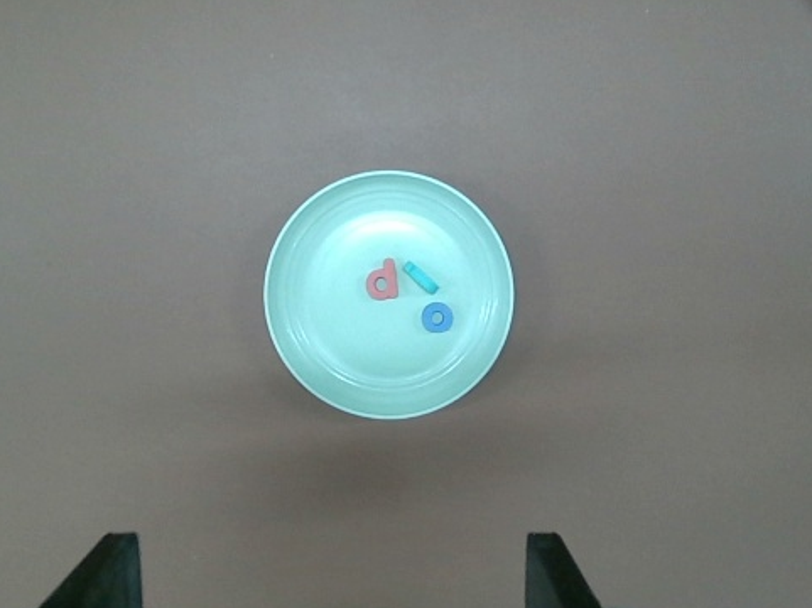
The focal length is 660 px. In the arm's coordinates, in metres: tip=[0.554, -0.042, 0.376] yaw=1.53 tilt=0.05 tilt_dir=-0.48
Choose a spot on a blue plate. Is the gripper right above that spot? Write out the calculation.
Blue plate: pixel (389, 293)
Spot straight below the gripper: (375, 312)
Offset right in the image ~ 0.011 m
Offset up in the image ~ 0.016 m
Image right, in the arm's axes = (cos(yaw), sin(yaw)) = (cos(1.53), sin(1.53)) = (0.041, 0.999)
Image up, in the arm's axes = (-sin(yaw), cos(yaw)) = (-0.999, 0.041)
Move = offset right * image right + offset up * image up = 0.011 * (0.041, 0.999) + 0.016 * (-0.999, 0.041) = (-0.016, 0.012) m
Goal = tip + move = (0.554, -0.042) + (-0.016, 0.012) = (0.538, -0.030) m
Length of the move = sqrt((-0.016)**2 + 0.012**2) = 0.02000 m
Lined up (within 0.02 m)? 0.02000 >= 0.02, so no
